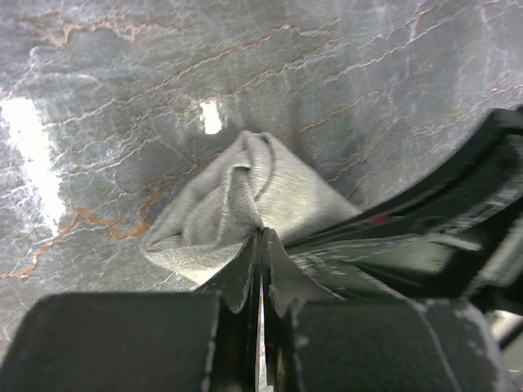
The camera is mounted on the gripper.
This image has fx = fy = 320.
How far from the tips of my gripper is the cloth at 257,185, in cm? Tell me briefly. Looks like 2.5 centimetres.
